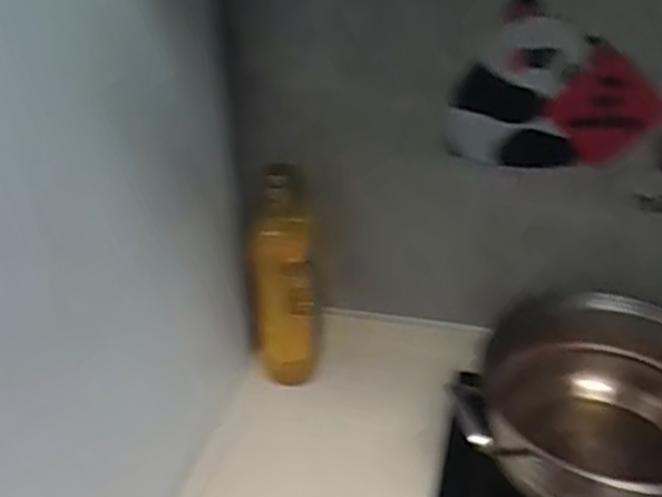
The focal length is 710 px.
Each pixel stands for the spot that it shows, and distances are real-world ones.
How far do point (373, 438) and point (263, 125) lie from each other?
0.446m

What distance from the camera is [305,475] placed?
2.848ft

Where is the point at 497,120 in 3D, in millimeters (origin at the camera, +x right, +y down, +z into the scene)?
(200, -153, 845)

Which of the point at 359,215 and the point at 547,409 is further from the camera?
the point at 359,215

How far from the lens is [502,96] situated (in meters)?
0.823

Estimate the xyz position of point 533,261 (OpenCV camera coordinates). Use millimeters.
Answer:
(270, 17, 941)

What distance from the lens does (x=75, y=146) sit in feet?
2.508

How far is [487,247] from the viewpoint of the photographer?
946mm

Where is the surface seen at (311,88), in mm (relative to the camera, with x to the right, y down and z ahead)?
(-27, -219, 966)

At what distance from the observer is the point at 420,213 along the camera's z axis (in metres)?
0.933

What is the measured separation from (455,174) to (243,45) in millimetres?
308

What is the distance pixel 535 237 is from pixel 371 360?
0.274m

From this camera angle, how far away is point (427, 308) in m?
0.992

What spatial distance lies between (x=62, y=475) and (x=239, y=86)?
49.8 centimetres

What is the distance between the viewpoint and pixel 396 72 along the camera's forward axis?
1.003m

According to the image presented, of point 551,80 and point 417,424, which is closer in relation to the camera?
point 551,80

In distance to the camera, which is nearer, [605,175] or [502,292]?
[605,175]

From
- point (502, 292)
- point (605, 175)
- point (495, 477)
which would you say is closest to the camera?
point (495, 477)

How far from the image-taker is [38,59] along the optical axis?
0.503m

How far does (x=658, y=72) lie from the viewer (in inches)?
30.43

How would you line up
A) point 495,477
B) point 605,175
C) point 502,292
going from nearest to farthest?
point 495,477, point 605,175, point 502,292

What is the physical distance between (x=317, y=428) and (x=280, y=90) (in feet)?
1.459

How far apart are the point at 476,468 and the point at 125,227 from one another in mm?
599
